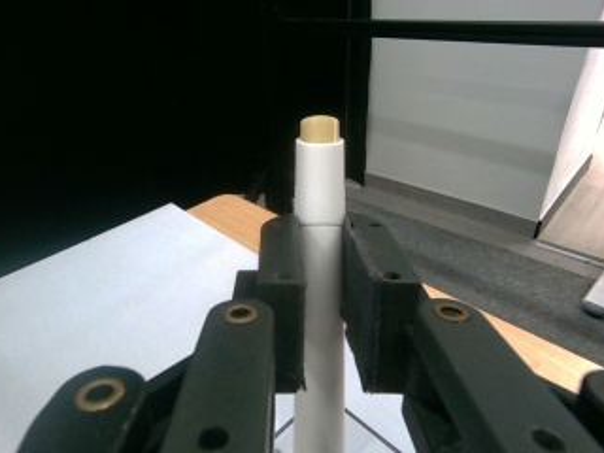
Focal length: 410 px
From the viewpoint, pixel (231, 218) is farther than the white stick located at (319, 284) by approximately 48 cm.
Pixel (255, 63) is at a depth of 127 cm.
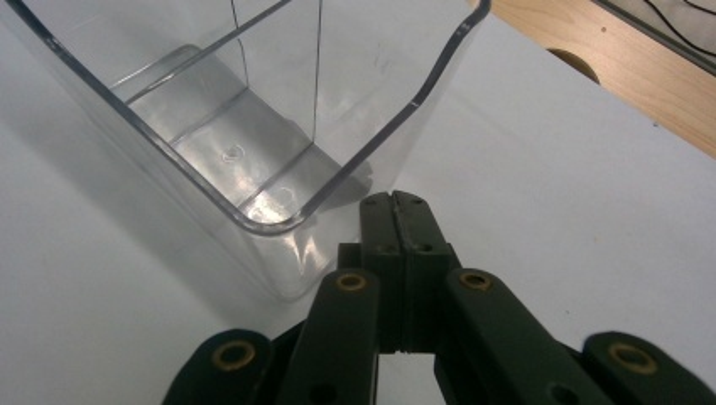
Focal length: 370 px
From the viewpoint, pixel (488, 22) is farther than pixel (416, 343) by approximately 13 cm.
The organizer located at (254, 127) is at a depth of 17 cm.
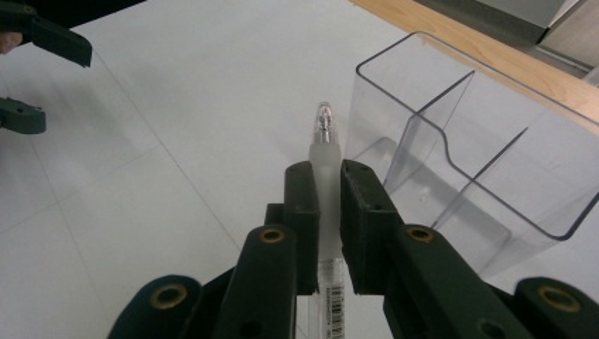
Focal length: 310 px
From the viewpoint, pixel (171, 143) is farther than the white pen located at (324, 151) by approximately 18 cm.
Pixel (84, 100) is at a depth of 31 cm.
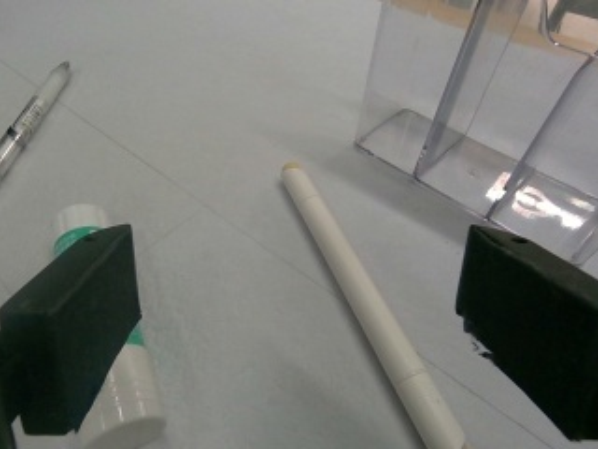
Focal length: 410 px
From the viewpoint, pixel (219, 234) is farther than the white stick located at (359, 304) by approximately 3 cm.
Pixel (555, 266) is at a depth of 8 cm.
